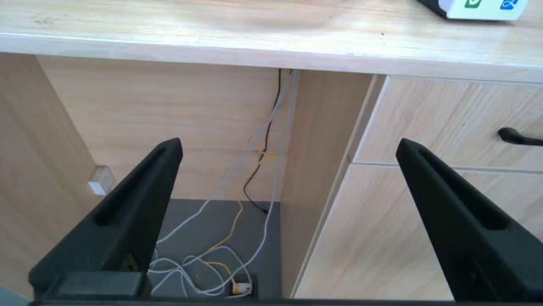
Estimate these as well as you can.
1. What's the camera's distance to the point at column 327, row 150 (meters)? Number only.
0.481
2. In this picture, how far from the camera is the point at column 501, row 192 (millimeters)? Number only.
367
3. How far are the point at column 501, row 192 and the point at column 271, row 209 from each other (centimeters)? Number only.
92.7
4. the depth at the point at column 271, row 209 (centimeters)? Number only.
122.5
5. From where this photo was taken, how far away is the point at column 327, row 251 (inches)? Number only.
21.1
